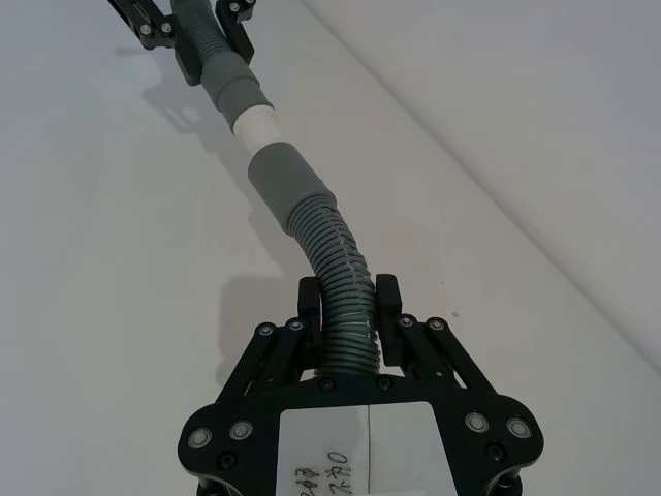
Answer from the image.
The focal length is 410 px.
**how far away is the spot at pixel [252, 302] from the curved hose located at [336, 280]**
108 millimeters

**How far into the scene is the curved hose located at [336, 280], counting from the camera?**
165 millimeters

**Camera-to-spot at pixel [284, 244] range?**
289 millimeters

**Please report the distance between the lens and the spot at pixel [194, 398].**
216 millimeters

